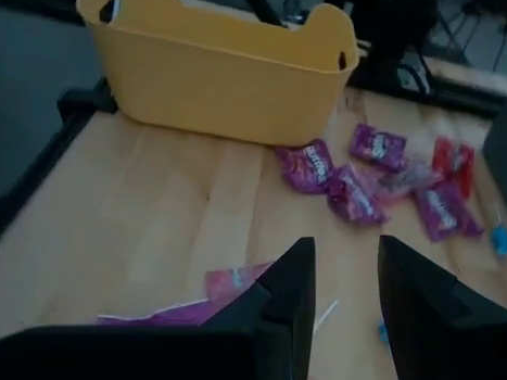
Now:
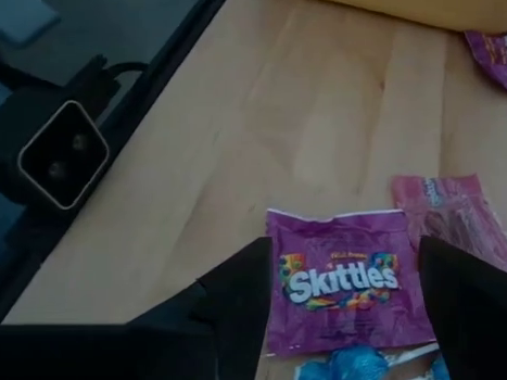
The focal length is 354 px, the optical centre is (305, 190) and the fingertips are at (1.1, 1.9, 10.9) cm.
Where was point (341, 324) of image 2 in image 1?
out of view
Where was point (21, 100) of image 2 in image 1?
out of view
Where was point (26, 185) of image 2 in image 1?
out of view
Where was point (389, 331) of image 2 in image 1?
out of view
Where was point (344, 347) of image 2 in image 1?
out of view
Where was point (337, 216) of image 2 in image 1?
[156, 312]
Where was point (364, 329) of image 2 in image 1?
out of view
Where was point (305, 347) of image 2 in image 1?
out of view
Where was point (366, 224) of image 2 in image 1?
[180, 315]
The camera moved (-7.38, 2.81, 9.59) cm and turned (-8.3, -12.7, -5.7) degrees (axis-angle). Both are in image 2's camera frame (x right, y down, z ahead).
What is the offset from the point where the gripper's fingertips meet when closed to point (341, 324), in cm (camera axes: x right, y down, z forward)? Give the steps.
In image 1: out of view, so can't triangulate
Depth by eye ~ 16.4 cm
Right of the camera = (x - centre x) * depth / focal length = (341 - 305) * 16.4 / 354 = 1.7 cm
Down from the camera = (y - centre y) * depth / focal length = (324 - 190) * 16.4 / 354 = 6.2 cm
From the fingertips = (right, down, depth) - fingertips = (1.7, 6.2, 16.4) - (1.1, 1.9, 10.9) = (0.6, 4.3, 5.5) cm
Between the fingers? no
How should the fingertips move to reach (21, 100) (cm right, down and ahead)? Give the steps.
In image 1: out of view, so can't triangulate
Depth by eye ~ 15.7 cm
Right of the camera ~ -12.8 cm
Down from the camera ~ -4.0 cm
From the fingertips = (right, down, depth) - fingertips = (-12.8, -4.0, 15.7) - (1.1, 1.9, 10.9) = (-13.9, -5.9, 4.8) cm
Between the fingers? no
